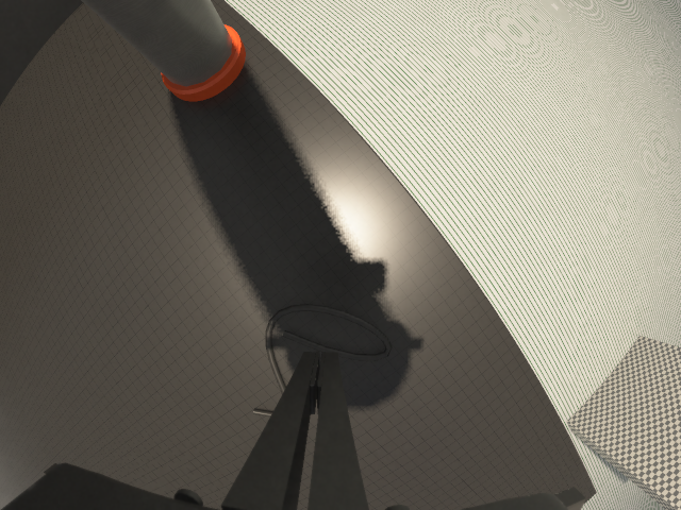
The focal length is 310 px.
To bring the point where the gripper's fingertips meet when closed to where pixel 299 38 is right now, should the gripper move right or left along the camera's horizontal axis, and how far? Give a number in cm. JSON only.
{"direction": "left", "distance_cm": 14.7}

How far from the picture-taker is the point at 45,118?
269 mm

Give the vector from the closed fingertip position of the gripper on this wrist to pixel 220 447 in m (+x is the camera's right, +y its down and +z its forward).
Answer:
(-0.115, 0.147, 0.115)

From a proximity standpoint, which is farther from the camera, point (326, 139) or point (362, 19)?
point (362, 19)

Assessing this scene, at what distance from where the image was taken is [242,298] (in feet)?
0.87

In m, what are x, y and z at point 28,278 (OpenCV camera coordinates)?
(-0.424, 0.033, 0.272)

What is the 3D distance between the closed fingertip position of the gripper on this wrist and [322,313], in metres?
0.11

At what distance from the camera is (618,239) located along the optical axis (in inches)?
38.09

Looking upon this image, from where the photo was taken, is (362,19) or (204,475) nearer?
(204,475)

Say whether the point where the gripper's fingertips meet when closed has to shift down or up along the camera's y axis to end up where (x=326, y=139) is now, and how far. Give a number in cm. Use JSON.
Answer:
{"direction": "up", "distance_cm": 15.6}

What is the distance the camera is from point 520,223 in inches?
38.54

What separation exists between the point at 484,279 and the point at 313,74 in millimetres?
938

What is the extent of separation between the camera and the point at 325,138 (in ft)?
0.86

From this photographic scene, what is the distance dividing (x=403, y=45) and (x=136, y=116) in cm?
106.7

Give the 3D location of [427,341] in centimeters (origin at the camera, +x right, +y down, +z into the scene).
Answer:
(7.7, 7.7, 26.2)

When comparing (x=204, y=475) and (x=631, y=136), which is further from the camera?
(x=631, y=136)

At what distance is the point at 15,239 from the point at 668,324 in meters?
2.34

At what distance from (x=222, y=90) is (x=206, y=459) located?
38.6cm

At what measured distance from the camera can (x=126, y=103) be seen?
0.871 ft

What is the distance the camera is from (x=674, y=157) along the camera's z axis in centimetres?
94.9

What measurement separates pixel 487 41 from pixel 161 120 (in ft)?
4.23

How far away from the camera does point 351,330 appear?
26.3cm

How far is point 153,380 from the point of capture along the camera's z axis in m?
0.27

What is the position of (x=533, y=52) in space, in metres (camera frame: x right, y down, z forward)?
(0.834, -0.876, 0.967)

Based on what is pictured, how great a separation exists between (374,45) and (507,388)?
1.17 metres
